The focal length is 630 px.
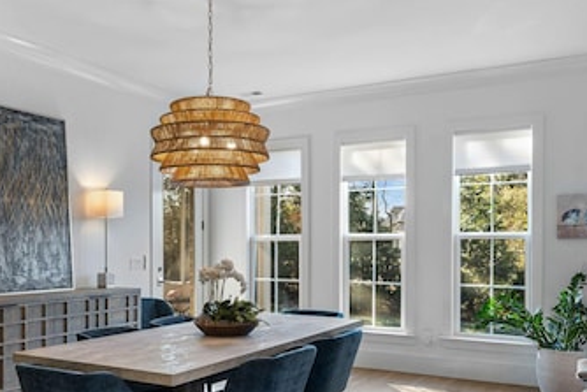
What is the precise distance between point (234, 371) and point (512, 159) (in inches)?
162

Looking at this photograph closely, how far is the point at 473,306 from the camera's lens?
20.4 ft

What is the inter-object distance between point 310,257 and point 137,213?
1922mm

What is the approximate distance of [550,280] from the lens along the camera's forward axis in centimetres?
585

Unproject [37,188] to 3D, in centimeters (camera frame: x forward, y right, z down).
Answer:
(493, -208, -6)

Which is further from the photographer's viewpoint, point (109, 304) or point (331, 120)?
point (331, 120)

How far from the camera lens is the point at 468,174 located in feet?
20.7

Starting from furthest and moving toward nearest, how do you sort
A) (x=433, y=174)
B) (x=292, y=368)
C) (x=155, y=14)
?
(x=433, y=174), (x=155, y=14), (x=292, y=368)

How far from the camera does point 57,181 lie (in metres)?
5.15

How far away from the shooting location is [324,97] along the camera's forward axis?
6835mm

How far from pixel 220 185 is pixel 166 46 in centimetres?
193

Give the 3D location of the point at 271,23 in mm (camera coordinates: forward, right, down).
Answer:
(4685, -176, -1238)

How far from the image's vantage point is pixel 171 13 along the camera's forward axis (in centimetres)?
441

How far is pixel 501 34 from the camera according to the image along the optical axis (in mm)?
5145

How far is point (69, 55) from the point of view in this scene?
5.30 metres

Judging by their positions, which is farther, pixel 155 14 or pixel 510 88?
pixel 510 88

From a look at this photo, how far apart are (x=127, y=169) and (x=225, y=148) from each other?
305 cm

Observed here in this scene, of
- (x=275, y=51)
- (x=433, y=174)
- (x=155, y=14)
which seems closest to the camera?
(x=155, y=14)

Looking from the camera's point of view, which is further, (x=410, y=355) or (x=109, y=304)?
(x=410, y=355)

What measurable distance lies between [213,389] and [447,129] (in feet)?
10.9

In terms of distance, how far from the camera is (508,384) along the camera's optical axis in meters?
5.87

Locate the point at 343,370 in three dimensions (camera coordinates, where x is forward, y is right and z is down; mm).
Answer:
(3725, 291, 1038)

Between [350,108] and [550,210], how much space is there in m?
2.17
